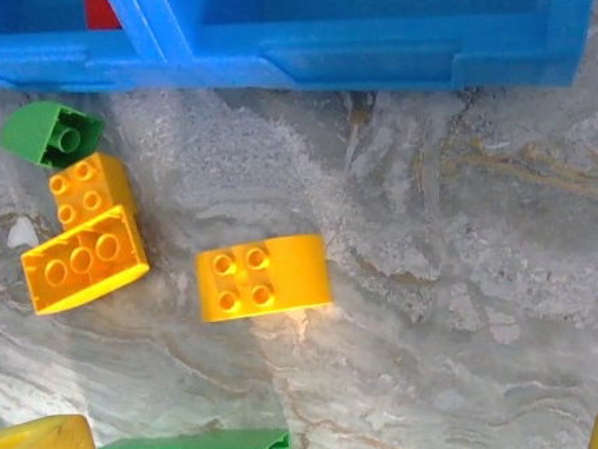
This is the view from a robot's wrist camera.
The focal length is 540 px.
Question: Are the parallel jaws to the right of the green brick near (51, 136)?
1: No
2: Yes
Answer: 2: Yes

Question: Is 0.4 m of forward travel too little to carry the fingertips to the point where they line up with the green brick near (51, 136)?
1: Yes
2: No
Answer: 2: No

